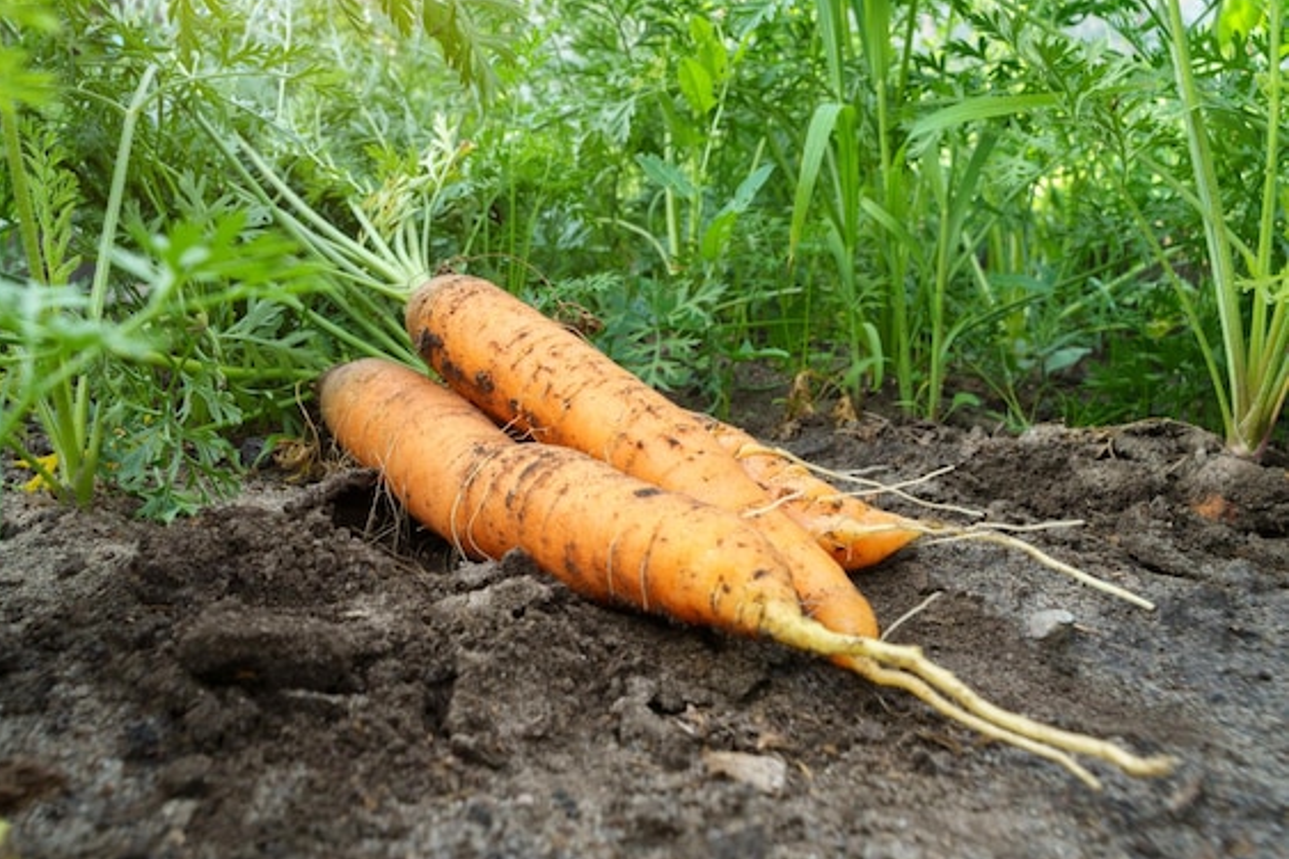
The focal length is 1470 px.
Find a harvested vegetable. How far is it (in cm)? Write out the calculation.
Location: (630, 539)
Edge pixels: (321, 395), (1159, 773)
Span in the image = sqrt((1159 - 321)^2 + (773 - 395)^2) = 919 px
Physical span ≈ 25.0 cm
Distance from the camera = focal length * physical span / span in the image = 1470 * 25.0 / 919 = 40.0 cm
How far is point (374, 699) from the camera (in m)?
0.32
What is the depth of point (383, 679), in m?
0.33
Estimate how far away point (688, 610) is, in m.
0.37
